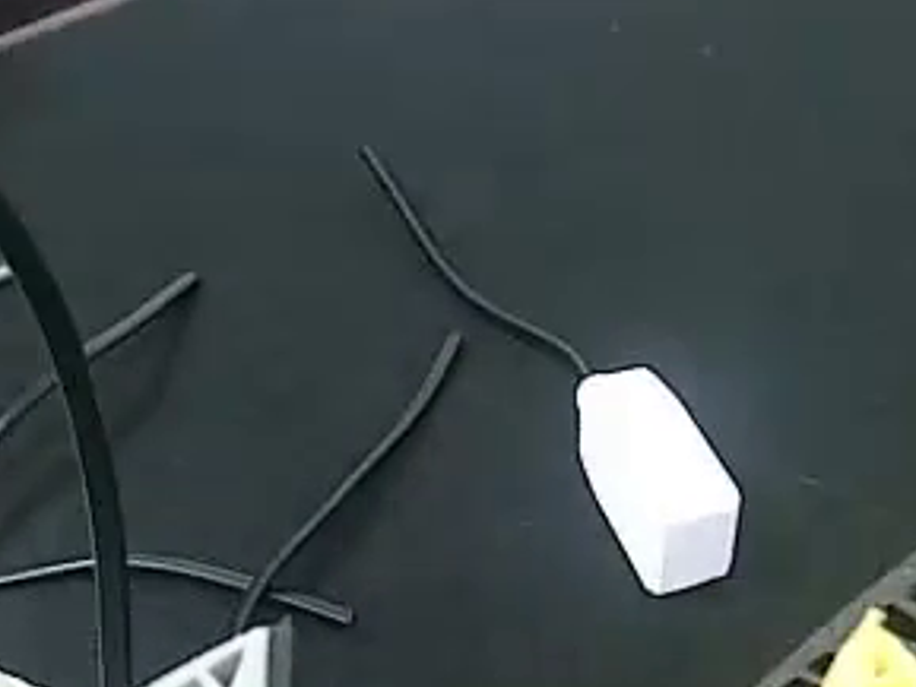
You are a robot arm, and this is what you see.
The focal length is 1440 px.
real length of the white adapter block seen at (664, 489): 0.052 m
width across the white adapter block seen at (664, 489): 0.028 m
